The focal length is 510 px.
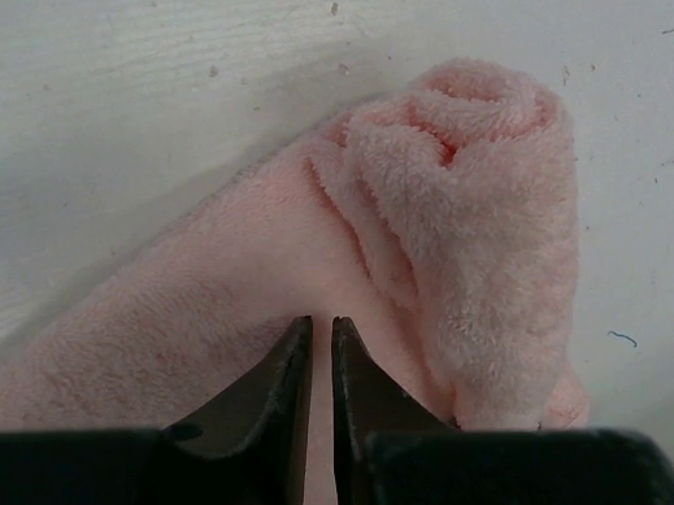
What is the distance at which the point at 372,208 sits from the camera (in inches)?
5.69

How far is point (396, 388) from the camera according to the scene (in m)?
0.093

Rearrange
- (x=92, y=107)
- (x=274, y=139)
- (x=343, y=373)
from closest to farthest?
(x=343, y=373) < (x=92, y=107) < (x=274, y=139)

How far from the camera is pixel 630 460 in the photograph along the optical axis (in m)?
0.032

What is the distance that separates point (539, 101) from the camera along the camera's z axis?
4.66 inches

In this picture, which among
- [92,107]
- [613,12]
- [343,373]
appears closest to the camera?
[343,373]

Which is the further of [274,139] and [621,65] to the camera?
[621,65]

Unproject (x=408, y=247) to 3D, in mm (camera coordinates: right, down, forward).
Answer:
(20, -1, 139)

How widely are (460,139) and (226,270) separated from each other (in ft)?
0.253

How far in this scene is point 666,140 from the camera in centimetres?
22.9

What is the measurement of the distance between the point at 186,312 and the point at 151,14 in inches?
3.32

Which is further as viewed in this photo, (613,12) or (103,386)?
(613,12)

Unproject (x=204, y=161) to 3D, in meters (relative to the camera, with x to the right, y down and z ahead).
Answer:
(-0.040, -0.028, 0.154)

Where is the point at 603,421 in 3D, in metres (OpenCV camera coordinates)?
(0.136, 0.086, 0.254)

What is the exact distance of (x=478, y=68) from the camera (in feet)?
0.427

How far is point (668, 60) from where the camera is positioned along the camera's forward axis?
21.8 cm

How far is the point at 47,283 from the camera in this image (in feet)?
0.476

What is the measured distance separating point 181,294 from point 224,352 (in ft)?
0.076

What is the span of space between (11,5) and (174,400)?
0.379 feet

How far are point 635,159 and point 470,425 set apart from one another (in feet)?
0.476

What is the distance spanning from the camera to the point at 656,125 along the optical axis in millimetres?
224

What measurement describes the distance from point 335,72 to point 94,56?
7.1 cm
